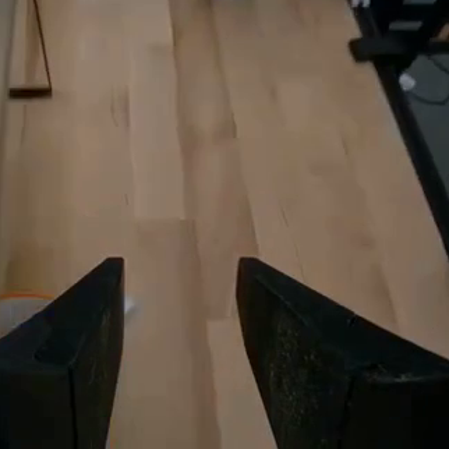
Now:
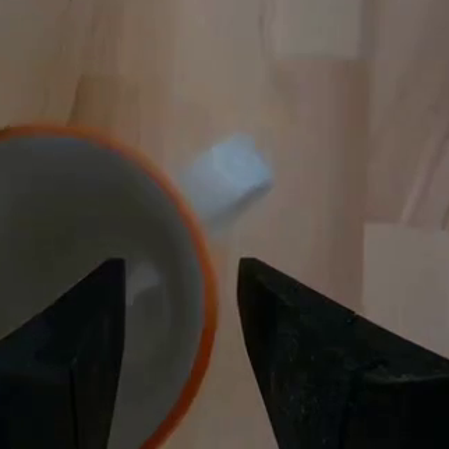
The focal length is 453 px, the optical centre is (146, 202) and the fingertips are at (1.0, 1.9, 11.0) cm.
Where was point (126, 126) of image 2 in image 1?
[45, 279]
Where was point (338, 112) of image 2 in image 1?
[179, 253]
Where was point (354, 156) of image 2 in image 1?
[193, 280]
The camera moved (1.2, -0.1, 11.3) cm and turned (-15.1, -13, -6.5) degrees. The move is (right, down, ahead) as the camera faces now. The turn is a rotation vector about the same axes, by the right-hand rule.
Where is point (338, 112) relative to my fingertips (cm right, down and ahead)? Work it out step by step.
Same point in image 1: (179, 253)
Lens distortion: small
Without the rotation = (179, 253) rotated by (15.1, 13, 6.5) degrees = (287, 142)
Disparity in x = 287 - 338 = -51 px
Pixels from centre = 287 - 146 = 141 px
Depth = (focal length * move right - pixels from centre * move ahead) / disparity = (453 * 1.2 - 141 * 11.3) / (-51) = (543.6 - 1593.3) / (-51) = -1049.7 / (-51) = 20.6 cm
Right of the camera = (x - centre x) * depth / focal length = (338 - 146) * 20.6 / 453 = 8.7 cm
Down from the camera = (y - centre y) * depth / focal length = (112 - 202) * 20.6 / 453 = -4.1 cm
From the fingertips = (right, down, depth) - fingertips = (8.7, -4.1, 20.6) - (1.0, 1.9, 11.0) = (7.7, -6.0, 9.6) cm
Between the fingers? no
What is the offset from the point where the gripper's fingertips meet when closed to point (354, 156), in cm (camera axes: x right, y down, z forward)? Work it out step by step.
Same point in image 1: (193, 280)
Lens distortion: small
Without the rotation = (193, 280) rotated by (15.1, 13, 6.5) degrees = (298, 171)
Disparity in x = 298 - 354 = -56 px
Pixels from centre = 298 - 146 = 152 px
Depth = (focal length * move right - pixels from centre * move ahead) / disparity = (453 * 1.2 - 152 * 11.3) / (-56) = (543.6 - 1717.6) / (-56) = -1174 / (-56) = 21.0 cm
Right of the camera = (x - centre x) * depth / focal length = (354 - 146) * 21.0 / 453 = 9.6 cm
Down from the camera = (y - centre y) * depth / focal length = (156 - 202) * 21.0 / 453 = -2.1 cm
From the fingertips = (right, down, depth) - fingertips = (9.6, -2.1, 21.0) - (1.0, 1.9, 11.0) = (8.6, -4.0, 10.0) cm
Between the fingers? no
